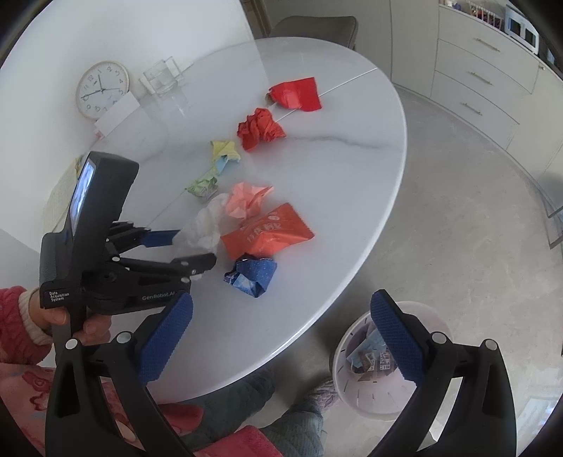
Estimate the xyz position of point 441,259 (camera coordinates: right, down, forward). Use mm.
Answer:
(761, 131, 820)

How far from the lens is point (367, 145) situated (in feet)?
0.832

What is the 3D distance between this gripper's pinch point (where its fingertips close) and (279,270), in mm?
82

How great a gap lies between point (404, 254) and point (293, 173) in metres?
0.853

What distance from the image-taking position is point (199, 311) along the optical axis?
21.0cm

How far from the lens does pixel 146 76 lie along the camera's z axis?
0.480m

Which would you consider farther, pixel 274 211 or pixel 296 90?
pixel 296 90

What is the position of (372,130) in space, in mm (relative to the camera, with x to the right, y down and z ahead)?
(130, -143, 264)

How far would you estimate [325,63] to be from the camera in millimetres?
393

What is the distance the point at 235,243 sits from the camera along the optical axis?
0.203m

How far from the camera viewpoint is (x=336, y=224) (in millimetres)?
217

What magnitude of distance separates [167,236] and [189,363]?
0.483 ft

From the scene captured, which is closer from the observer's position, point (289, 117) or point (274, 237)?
point (274, 237)

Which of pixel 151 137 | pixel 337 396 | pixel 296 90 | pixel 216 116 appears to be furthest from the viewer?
pixel 337 396

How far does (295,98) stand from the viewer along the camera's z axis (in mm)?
301

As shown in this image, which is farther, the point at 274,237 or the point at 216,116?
the point at 216,116

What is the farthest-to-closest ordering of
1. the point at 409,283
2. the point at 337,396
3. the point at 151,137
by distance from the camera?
the point at 409,283, the point at 337,396, the point at 151,137

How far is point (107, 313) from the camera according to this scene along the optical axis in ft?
0.330

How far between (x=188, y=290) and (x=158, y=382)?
158mm

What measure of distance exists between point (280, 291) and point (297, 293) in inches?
0.63

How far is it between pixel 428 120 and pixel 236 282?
1.769 meters

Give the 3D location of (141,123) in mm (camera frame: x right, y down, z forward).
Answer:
(-422, -329, 497)

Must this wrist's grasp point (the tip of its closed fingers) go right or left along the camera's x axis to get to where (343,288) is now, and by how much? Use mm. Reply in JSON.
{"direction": "right", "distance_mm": 57}

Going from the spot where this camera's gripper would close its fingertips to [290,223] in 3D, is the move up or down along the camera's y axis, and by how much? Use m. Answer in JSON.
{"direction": "up", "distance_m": 0.044}

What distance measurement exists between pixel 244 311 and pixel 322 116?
0.291 meters

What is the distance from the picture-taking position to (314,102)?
0.967ft

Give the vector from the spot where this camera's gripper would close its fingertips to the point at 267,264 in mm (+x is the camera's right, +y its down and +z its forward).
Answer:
(-12, -9, 53)
